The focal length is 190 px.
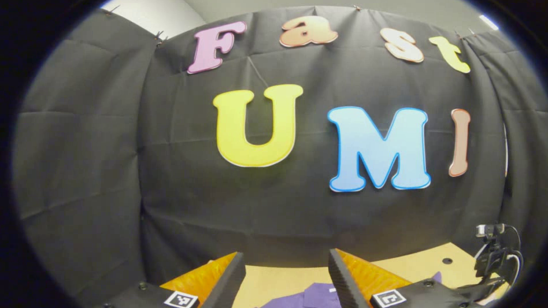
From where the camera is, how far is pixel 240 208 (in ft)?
2.246

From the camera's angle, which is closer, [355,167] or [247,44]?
[355,167]

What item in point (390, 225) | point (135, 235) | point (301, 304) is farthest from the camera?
point (135, 235)

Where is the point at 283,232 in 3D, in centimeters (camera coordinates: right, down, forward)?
(3.3, 33.7, 64.0)

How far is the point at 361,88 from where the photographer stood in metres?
0.611

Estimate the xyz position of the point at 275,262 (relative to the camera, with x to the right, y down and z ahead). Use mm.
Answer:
(-1, 507, 641)

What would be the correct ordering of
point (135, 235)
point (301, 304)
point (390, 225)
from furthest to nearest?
1. point (135, 235)
2. point (390, 225)
3. point (301, 304)

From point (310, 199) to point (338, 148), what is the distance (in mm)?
230

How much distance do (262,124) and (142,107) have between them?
74.8 cm

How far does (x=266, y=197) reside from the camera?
66.6cm

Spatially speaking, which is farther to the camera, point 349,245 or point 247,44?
point 247,44

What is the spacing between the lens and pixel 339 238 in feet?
1.958

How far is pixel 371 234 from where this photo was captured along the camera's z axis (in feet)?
1.874

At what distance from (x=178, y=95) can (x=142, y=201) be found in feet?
2.229

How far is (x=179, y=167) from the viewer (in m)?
0.764

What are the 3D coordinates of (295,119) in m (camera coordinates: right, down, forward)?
(0.079, -0.147, 0.670)

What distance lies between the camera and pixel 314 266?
611 millimetres

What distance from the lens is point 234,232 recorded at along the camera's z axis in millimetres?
680

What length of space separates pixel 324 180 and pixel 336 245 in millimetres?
301

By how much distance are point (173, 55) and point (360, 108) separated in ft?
3.586

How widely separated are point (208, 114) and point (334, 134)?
52.9cm

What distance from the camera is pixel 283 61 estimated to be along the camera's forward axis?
0.721 m
